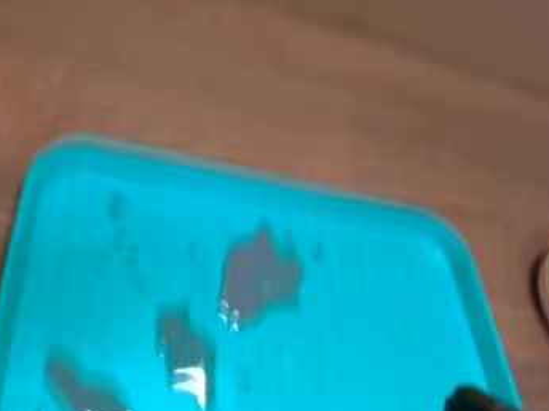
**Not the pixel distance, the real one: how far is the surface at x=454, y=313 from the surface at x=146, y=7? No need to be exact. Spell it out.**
four hundred forty-two millimetres

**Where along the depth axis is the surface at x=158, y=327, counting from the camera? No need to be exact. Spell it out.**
three hundred fifty-six millimetres

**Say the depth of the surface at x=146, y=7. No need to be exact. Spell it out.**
five hundred sixty-three millimetres

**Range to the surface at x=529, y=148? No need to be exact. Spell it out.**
seven hundred twenty-four millimetres

